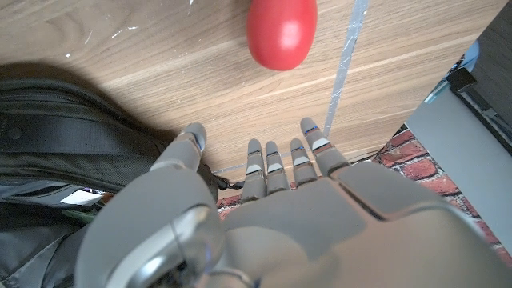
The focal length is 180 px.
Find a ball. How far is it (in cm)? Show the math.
Location: (280, 33)
Opposite edges: (246, 35), (314, 35)
Span in pixels = 314 - 246 = 68 px
Physical span ≈ 6.6 cm
Distance from the camera = focal length × physical span / span in pixels = 180 × 6.6 / 68 = 17.5 cm
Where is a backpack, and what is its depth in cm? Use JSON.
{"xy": [73, 144], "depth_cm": 21.2}
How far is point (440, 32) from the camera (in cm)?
26.8
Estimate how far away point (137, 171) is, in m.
0.26
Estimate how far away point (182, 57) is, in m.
0.24
